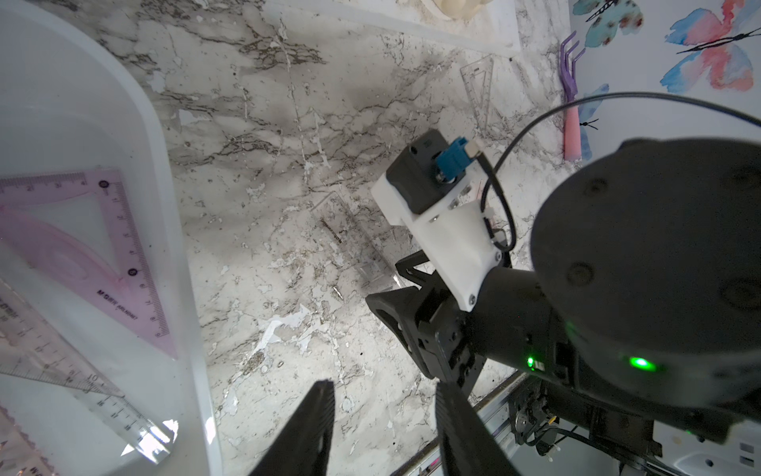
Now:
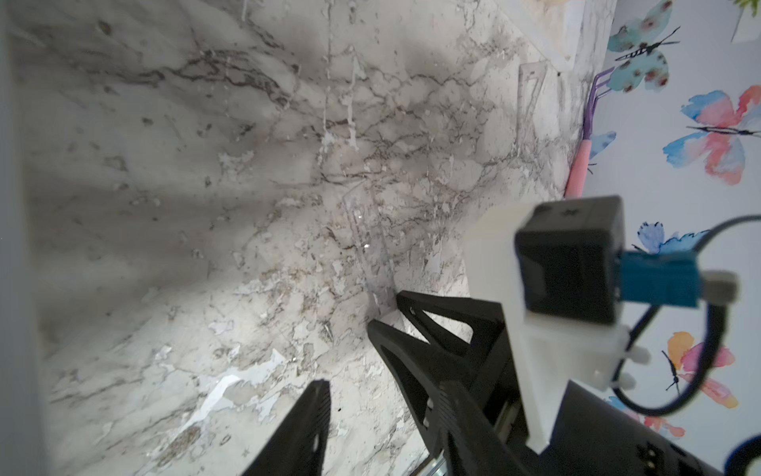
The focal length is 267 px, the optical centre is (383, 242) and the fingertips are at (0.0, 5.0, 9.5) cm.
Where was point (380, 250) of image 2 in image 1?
[365, 232]
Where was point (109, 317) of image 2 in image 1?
[207, 283]
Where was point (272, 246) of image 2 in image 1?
[286, 237]
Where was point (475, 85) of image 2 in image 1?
[419, 98]
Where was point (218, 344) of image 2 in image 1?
[265, 299]
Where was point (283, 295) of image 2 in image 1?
[300, 267]
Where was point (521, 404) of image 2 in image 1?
[445, 289]
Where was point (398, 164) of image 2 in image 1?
[364, 169]
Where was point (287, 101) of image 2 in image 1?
[278, 151]
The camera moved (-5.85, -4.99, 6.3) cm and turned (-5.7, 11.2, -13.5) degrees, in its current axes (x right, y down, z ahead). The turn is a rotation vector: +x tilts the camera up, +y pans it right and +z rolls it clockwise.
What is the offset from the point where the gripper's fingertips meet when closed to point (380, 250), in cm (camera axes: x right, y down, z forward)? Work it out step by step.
In image 1: (365, 232)
Lens distortion: small
With the camera's turn undone = (365, 232) rotated by (5.7, -11.2, 13.5) degrees = (317, 194)
Shift in x = 317 - 380 = -63 px
Pixels from centre = 317 - 383 = -66 px
Depth = (focal length * move right - pixels from centre * move ahead) / shift = (267 * (-5.85) - (-66) * 6.3) / (-63) = (-1561.95 - (-415.8)) / (-63) = -1146.15 / (-63) = 18.2 cm
Right of the camera = (x - centre x) * depth / focal length = (380 - 383) * 18.2 / 267 = -0.2 cm
Down from the camera = (y - centre y) * depth / focal length = (250 - 242) * 18.2 / 267 = 0.5 cm
Offset = (right, down, depth) - fingertips = (-0.2, 0.5, 18.2) - (0.0, 5.0, 9.5) = (-0.2, -4.5, 8.7) cm
Between the fingers? no
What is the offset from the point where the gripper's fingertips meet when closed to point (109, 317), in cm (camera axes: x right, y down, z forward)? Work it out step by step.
In image 1: (207, 283)
Lens distortion: small
With the camera's turn undone = (207, 283) rotated by (5.7, -11.2, 13.5) degrees = (118, 205)
Shift in y = 205 - 317 = -112 px
Pixels from centre = 205 - 242 = -37 px
Depth = (focal length * move down - pixels from centre * move ahead) / shift = (267 * (-4.99) - (-37) * 6.3) / (-112) = (-1332.33 - (-233.1)) / (-112) = -1099.23 / (-112) = 9.8 cm
Right of the camera ≈ -10.1 cm
Down from the camera ≈ 2.6 cm
Offset = (right, down, depth) - fingertips = (-10.1, 2.6, 9.8) - (0.0, 5.0, 9.5) = (-10.1, -2.4, 0.3) cm
Between the fingers? no
